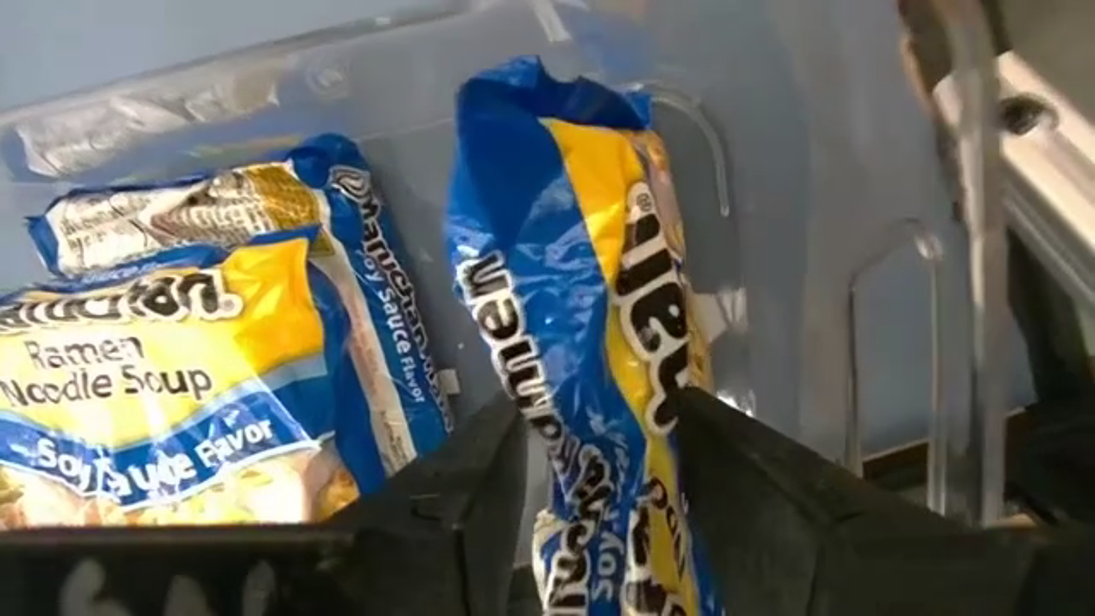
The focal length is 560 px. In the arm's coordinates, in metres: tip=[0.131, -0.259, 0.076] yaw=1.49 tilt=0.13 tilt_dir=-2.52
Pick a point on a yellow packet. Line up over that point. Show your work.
Yellow packet: pixel (574, 325)
Where the gripper would land: (603, 409)
Error right in the image ~ -0.006 m
Error up in the image ~ 0.021 m
Image right, in the arm's axes = (cos(yaw), sin(yaw)) = (cos(1.49), sin(1.49)) = (0.081, 0.997)
Image up, in the arm's axes = (-sin(yaw), cos(yaw)) = (-0.997, 0.081)
Move = error right * image right + error up * image up = -0.006 * (0.081, 0.997) + 0.021 * (-0.997, 0.081) = (-0.021, -0.004) m
New position = tip + move = (0.131, -0.259) + (-0.021, -0.004) = (0.110, -0.263) m
Distance to move = sqrt((-0.021)**2 + (-0.004)**2) = 0.021 m
Lined up before the move (within 0.02 m)? 0.021 >= 0.02, so no
